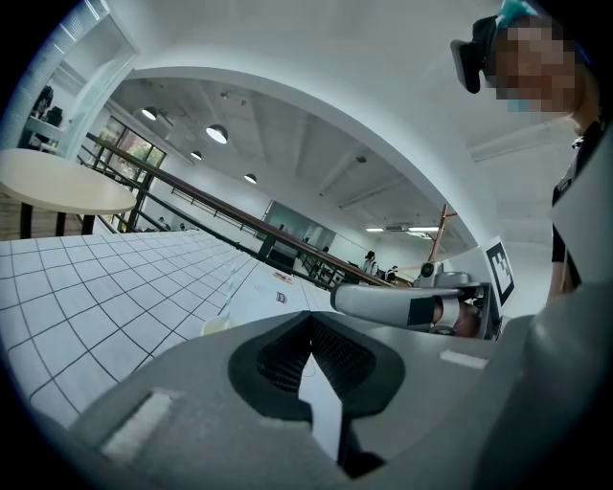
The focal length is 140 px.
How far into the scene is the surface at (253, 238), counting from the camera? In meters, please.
It's about 6.016 m away.
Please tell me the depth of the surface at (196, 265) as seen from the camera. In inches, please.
16.9 in.
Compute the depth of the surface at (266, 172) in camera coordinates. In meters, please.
5.261 m from the camera.
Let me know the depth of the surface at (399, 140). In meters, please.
It's about 1.091 m away.
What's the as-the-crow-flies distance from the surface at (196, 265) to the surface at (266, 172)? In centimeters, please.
That's roughly 574.5 cm.
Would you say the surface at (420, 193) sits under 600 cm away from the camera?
Yes.
